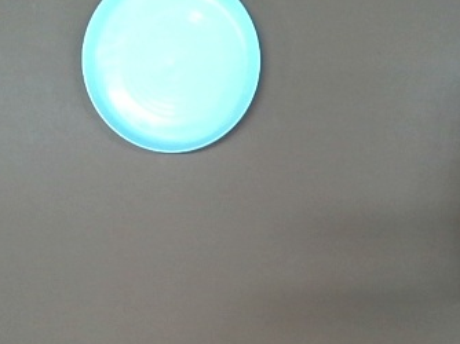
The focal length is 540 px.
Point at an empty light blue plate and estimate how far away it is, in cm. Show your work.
Location: (172, 59)
Endpoints: (81, 60), (260, 60)
Span in pixels = 260 − 81 = 179 px
True span ≈ 18.6 cm
Distance from the camera = focal length × true span / span in pixels = 540 × 18.6 / 179 = 56.1 cm
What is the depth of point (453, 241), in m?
0.597
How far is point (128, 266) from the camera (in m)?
0.605
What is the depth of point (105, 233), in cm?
59.9
